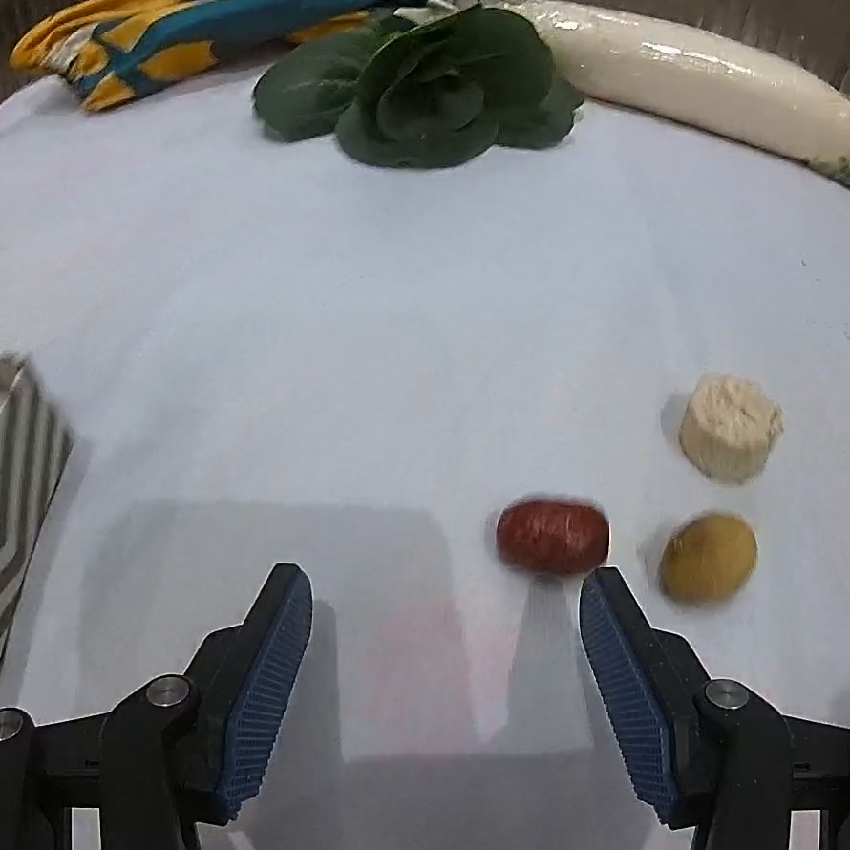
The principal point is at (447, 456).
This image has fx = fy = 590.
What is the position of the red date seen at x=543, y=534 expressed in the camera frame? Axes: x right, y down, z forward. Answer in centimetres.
[2.3, 2.2, 13.5]
